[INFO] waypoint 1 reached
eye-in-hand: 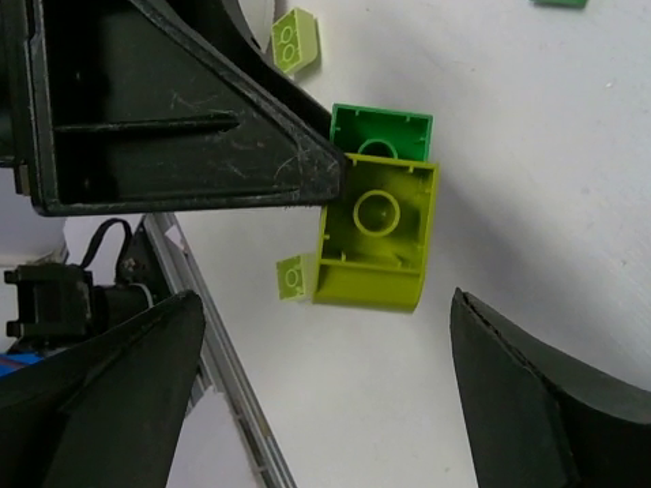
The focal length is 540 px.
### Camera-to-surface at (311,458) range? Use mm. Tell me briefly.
Around 406 mm.

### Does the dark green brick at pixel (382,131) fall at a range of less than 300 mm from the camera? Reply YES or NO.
YES.

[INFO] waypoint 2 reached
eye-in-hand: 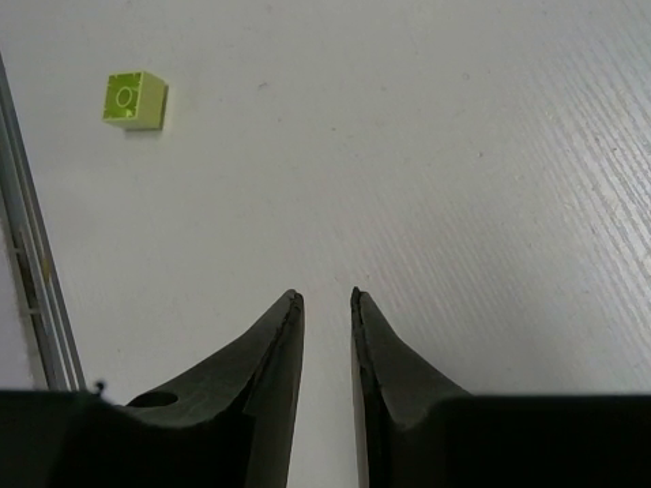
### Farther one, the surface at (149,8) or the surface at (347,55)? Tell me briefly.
The surface at (149,8).

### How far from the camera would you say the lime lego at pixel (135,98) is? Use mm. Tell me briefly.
That's 343 mm.

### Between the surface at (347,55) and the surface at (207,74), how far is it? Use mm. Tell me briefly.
roughly 99 mm

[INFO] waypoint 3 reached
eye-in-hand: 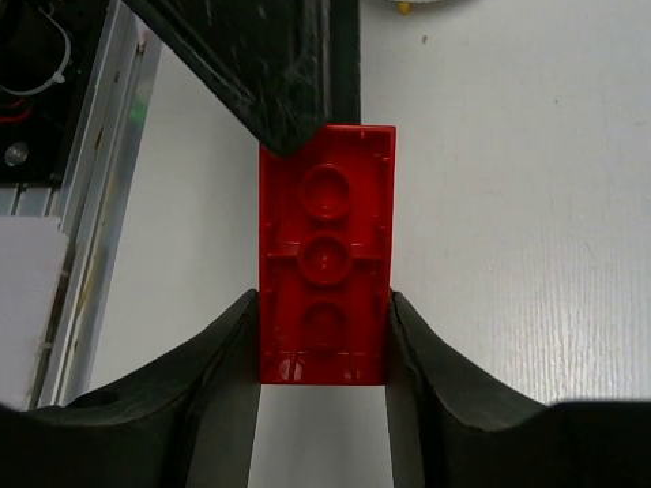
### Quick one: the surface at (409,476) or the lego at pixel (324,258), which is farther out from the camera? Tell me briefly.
The lego at pixel (324,258), I'd say.

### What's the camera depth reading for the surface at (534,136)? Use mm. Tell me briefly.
Around 334 mm.

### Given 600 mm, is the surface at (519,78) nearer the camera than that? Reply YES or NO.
YES.

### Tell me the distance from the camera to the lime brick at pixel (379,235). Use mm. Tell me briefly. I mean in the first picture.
It's roughly 150 mm from the lens.

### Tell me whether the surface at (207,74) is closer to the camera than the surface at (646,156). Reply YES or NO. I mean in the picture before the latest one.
NO.

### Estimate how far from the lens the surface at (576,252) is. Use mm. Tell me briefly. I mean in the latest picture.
The depth is 307 mm.

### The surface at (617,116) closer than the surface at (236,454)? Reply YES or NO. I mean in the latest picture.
NO.

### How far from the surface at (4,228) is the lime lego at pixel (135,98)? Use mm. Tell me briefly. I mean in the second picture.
Best guess: 167 mm.

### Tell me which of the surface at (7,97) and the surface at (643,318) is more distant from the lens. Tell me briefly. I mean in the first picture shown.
The surface at (643,318) is further.

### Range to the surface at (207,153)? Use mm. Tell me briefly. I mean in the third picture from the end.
It's roughly 154 mm from the lens.

